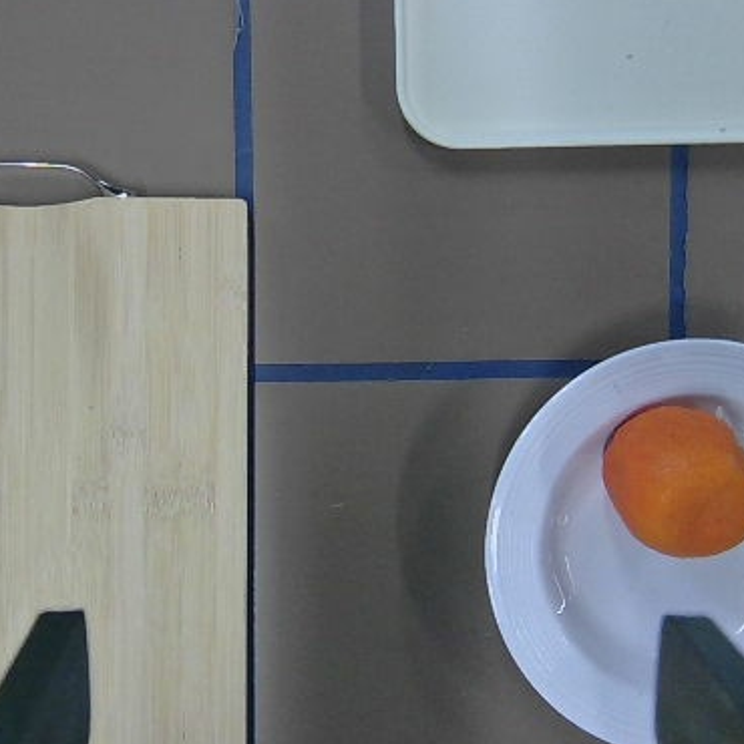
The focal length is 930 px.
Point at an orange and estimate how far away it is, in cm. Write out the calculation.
Location: (684, 487)
Endpoints: (646, 411), (717, 553)
Span in the image = √((717 − 646)² + (553 − 411)²) = 159 px
Physical span ≈ 7.6 cm
Distance from the camera = focal length × physical span / span in the image = 930 × 7.6 / 159 = 44.5 cm
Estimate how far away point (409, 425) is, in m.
0.52
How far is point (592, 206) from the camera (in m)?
0.51
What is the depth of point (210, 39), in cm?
50.4
